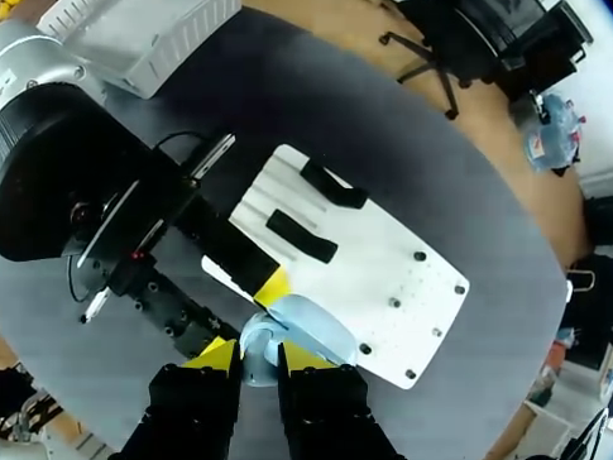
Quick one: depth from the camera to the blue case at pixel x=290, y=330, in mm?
The camera sees the blue case at pixel x=290, y=330 at a depth of 115 mm.
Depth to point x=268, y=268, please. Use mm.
The distance between the lens and point x=268, y=268 is 120 mm.
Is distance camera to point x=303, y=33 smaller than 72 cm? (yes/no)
Yes.
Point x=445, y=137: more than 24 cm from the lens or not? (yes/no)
Yes.
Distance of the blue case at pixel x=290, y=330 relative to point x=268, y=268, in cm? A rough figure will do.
Measured in 3D, the distance from point x=268, y=268 to the blue case at pixel x=290, y=330 is 3 cm.
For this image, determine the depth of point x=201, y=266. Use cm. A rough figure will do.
Point x=201, y=266 is at a depth of 26 cm.
